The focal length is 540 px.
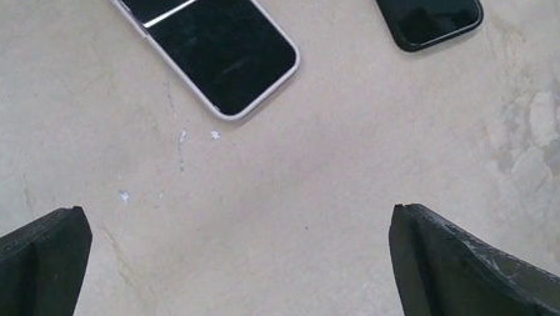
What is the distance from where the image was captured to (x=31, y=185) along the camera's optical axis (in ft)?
1.09

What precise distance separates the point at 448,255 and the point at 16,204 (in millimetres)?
293

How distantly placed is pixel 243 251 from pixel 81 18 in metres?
0.19

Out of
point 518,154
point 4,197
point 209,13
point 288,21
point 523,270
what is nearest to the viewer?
point 523,270

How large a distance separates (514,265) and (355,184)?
277 millimetres

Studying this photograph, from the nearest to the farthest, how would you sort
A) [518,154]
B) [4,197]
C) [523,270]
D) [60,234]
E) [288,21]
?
[523,270]
[60,234]
[4,197]
[288,21]
[518,154]

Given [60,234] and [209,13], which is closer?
[60,234]

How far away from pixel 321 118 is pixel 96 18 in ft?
0.55

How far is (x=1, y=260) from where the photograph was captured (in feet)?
0.33

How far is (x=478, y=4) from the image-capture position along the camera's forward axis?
407mm

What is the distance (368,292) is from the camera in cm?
37.0

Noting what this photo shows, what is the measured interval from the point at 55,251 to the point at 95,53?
254mm

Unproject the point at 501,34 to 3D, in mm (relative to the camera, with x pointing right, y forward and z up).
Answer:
(174, 419, 97)

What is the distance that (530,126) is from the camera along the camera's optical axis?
1.355 feet

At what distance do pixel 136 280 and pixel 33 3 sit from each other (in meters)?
0.19

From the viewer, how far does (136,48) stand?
357 millimetres

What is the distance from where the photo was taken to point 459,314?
107 millimetres

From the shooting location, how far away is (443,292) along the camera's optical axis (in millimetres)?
116

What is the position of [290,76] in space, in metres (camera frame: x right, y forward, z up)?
(0.007, 0.377, 0.057)

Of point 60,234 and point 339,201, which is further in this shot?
point 339,201

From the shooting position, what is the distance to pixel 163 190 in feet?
1.15

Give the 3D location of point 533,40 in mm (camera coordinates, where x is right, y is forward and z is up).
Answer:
(201, 424, 94)
